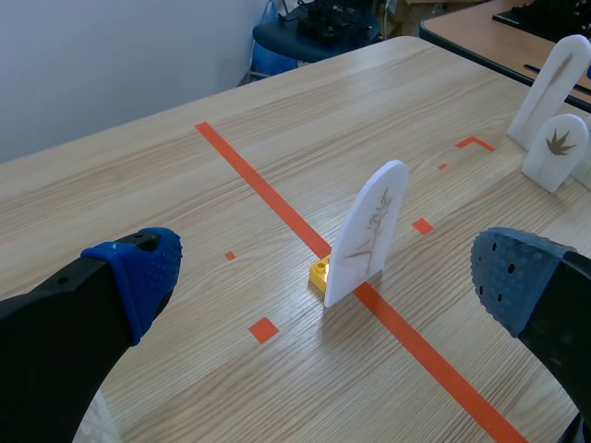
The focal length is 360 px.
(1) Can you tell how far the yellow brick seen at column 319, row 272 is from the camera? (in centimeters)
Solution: The camera is 34.6 cm from the yellow brick seen at column 319, row 272.
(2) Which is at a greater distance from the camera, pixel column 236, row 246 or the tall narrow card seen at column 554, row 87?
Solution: The tall narrow card seen at column 554, row 87, I'd say.
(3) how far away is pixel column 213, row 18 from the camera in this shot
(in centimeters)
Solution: I'd estimate 150.6 cm.
